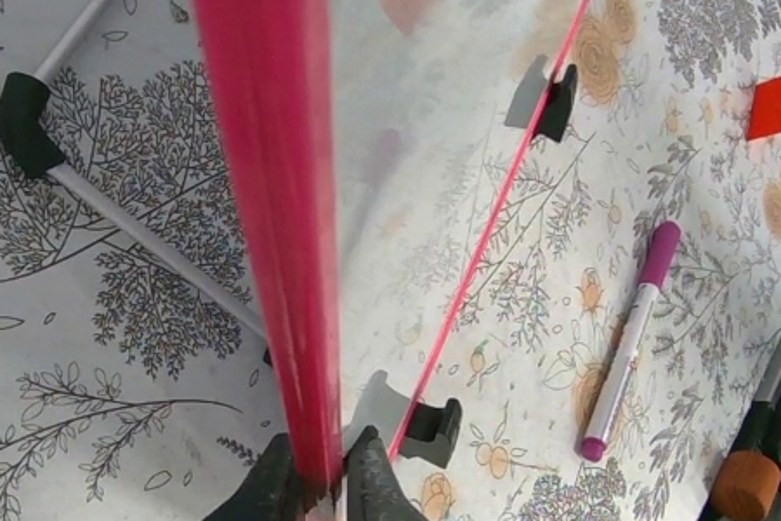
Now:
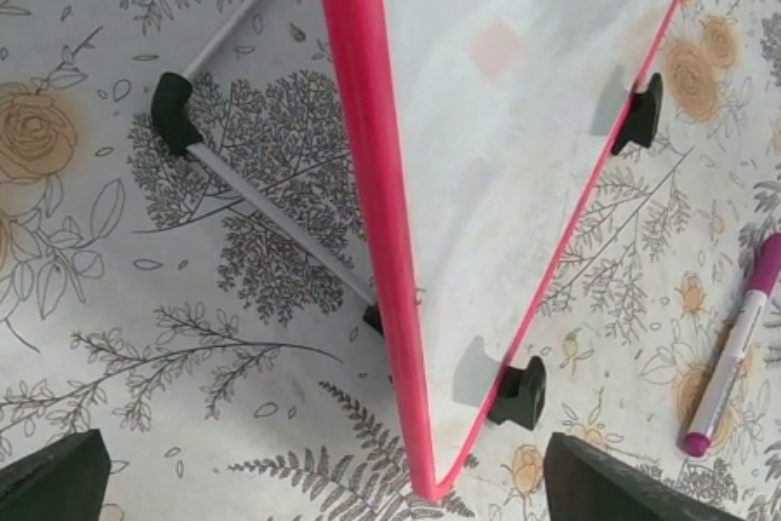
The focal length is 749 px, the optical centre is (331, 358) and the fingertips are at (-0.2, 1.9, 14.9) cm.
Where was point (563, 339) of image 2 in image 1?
[470, 354]
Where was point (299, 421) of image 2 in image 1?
[196, 486]
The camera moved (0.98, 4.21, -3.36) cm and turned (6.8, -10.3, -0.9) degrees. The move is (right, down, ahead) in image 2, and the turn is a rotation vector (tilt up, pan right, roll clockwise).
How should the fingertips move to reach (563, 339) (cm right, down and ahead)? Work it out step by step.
Same point in image 1: (470, 354)
Lens distortion: small
Without the rotation = (470, 354) rotated by (-6.8, 10.3, 0.9) degrees = (617, 449)
Shift in y = 449 - 339 = 110 px
Pixels from centre = 449 - 358 = 91 px
Depth = (focal length * move down - pixels from centre * move ahead) / shift = (749 * 4.21 - 91 * (-3.36)) / 110 = (3153.29 - (-305.76)) / 110 = 3459.05 / 110 = 31.4 cm
Right of the camera = (x - centre x) * depth / focal length = (563 - 331) * 31.4 / 749 = 9.7 cm
Down from the camera = (y - centre y) * depth / focal length = (339 - 358) * 31.4 / 749 = -0.8 cm
Offset = (right, down, depth) - fingertips = (9.7, -0.8, 31.4) - (-0.2, 1.9, 14.9) = (9.9, -2.7, 16.5) cm
If I closed now, would that point be between the fingertips? no
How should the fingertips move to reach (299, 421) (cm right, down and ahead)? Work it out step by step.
Same point in image 1: (196, 486)
Lens distortion: small
Without the rotation = (196, 486) rotated by (-6.8, 10.3, 0.9) degrees = (328, 576)
Shift in y = 576 - 421 = 155 px
Pixels from centre = 576 - 358 = 218 px
Depth = (focal length * move down - pixels from centre * move ahead) / shift = (749 * 4.21 - 218 * (-3.36)) / 155 = (3153.29 - (-732.48)) / 155 = 3885.77 / 155 = 25.1 cm
Right of the camera = (x - centre x) * depth / focal length = (299 - 331) * 25.1 / 749 = -1.1 cm
Down from the camera = (y - centre y) * depth / focal length = (421 - 358) * 25.1 / 749 = 2.1 cm
Offset = (right, down, depth) - fingertips = (-1.1, 2.1, 25.1) - (-0.2, 1.9, 14.9) = (-0.9, 0.2, 10.2) cm
If I closed now, would that point be between the fingertips? no
